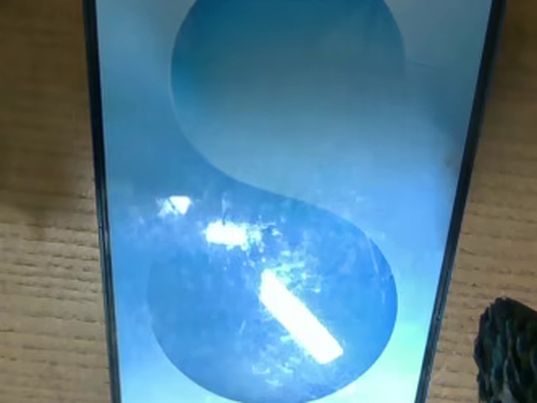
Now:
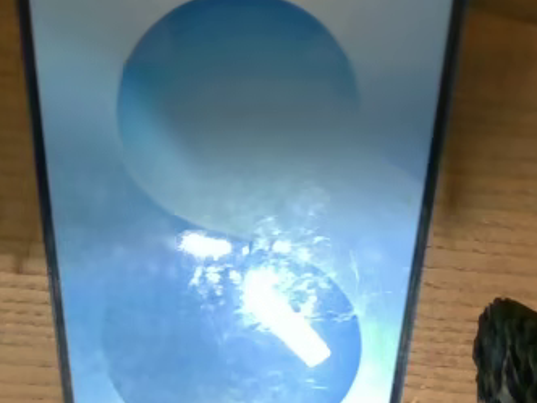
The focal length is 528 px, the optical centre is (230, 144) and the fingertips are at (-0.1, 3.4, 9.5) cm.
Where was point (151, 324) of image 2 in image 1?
[194, 277]
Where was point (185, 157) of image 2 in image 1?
[231, 120]
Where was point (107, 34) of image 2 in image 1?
out of view
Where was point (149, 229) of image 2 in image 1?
[197, 188]
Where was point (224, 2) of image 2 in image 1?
out of view
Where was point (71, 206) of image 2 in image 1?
[125, 162]
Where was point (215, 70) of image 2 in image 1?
[267, 33]
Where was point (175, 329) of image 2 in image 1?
[217, 284]
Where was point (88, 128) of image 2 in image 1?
[141, 90]
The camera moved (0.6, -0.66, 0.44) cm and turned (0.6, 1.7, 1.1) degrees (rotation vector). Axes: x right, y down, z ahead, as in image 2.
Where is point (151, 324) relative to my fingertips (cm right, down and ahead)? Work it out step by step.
In image 1: (194, 277)
Lens distortion: small
Without the rotation = (194, 277) rotated by (-0.6, -1.7, -1.1) degrees = (181, 284)
Parallax in y = 284 − 324 = -40 px
Pixels from centre = 284 − 144 = 140 px
Depth = (focal length × move down − pixels from centre × move ahead) / parallax = (528 × (-0.66) − 140 × 0.44) / (-40) = (-348.48 − 61.6) / (-40) = -410.08 / (-40) = 10.3 cm
Right of the camera = (x − centre x) × depth / focal length = (151 − 230) × 10.3 / 528 = -1.5 cm
Down from the camera = (y − centre y) × depth / focal length = (324 − 144) × 10.3 / 528 = 3.5 cm
Offset = (right, down, depth) − fingertips = (-1.5, 3.5, 10.3) − (-0.1, 3.4, 9.5) = (-1.4, 0.1, 0.8) cm
Would closing now pinch that exact spot? maybe
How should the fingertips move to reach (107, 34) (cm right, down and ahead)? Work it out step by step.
In image 1: out of view, so can't triangulate
Depth ≈ 8.8 cm
Right of the camera = (x − centre x) × depth / focal length = (107 − 230) × 8.8 / 528 = -2.1 cm
Down from the camera = (y − centre y) × depth / focal length = (34 − 144) × 8.8 / 528 = -1.8 cm
Offset = (right, down, depth) − fingertips = (-2.1, -1.8, 8.8) − (-0.1, 3.4, 9.5) = (-2.0, -5.2, -0.7) cm
Would closing now pinch that exact spot? no
